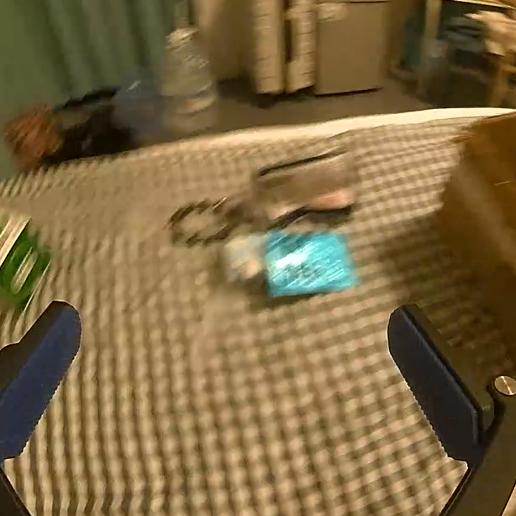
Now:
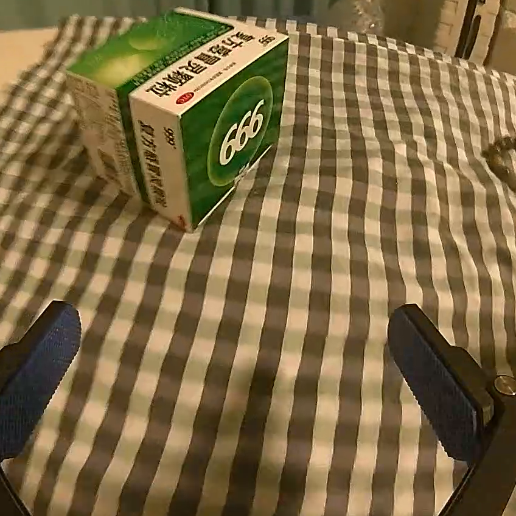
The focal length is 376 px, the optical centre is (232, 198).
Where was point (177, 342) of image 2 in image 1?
hidden
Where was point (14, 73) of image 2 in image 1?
out of view
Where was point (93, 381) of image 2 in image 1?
out of view
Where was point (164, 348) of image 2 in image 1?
hidden
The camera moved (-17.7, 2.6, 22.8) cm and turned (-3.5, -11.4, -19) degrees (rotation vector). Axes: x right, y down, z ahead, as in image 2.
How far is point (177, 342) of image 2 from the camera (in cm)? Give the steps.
In image 1: hidden, so can't triangulate
Estimated depth ≈ 14.7 cm
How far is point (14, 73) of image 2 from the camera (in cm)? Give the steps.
In image 1: out of view, so can't triangulate
Estimated depth ≈ 28.5 cm
